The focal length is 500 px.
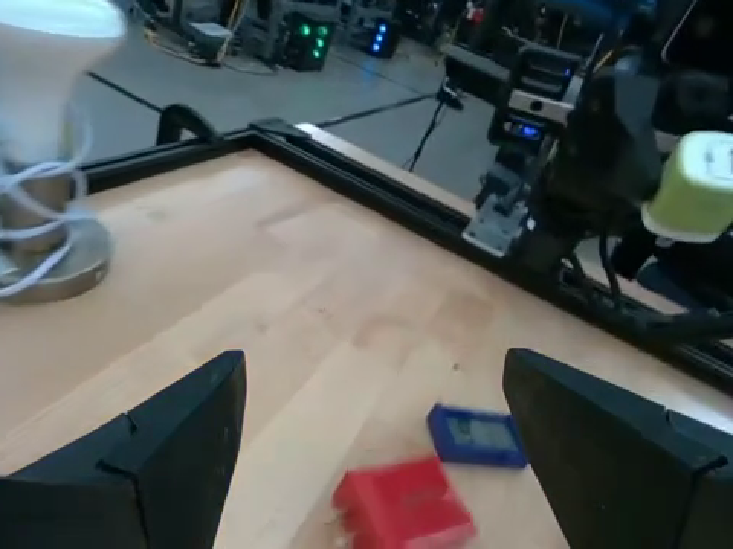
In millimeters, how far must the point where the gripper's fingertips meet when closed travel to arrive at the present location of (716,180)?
159

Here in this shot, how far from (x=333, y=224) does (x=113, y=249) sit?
0.22 meters

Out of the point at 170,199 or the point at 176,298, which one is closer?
the point at 176,298

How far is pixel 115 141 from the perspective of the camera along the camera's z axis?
7.501 ft

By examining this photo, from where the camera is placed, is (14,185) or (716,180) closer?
(716,180)

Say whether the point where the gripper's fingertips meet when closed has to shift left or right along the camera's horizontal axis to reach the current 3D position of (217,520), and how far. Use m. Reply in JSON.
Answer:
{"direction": "left", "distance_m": 0.028}

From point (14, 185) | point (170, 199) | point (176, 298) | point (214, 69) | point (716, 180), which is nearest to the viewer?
point (716, 180)

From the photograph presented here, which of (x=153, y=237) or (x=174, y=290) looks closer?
(x=174, y=290)

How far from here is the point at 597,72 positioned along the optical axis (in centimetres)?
25.8

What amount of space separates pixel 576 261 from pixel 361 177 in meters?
0.26

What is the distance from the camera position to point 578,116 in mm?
269

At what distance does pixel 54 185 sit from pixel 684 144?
0.32m

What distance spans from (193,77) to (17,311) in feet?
11.81

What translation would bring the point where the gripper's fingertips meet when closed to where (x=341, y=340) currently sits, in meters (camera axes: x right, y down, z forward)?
(-0.021, 0.029, 0.253)

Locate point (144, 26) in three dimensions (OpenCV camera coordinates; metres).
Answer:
(-1.833, -2.047, 3.937)

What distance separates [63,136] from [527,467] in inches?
13.94

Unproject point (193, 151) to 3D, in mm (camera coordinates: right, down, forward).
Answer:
(-182, -129, 506)

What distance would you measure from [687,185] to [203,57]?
4271 millimetres

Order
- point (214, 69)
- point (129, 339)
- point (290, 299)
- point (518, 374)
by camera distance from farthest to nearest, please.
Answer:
point (214, 69), point (290, 299), point (129, 339), point (518, 374)

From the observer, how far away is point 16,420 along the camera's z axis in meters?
0.23

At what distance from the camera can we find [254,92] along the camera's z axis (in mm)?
3588

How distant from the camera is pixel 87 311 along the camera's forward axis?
0.975 ft

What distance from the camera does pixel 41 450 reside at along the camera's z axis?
21.9 centimetres

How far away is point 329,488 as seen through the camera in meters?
0.26

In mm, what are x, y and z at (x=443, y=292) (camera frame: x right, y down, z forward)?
(72, 17, 475)

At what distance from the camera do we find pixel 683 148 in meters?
0.20

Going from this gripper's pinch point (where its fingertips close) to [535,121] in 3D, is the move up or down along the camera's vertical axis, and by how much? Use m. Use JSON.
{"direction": "up", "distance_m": 0.110}
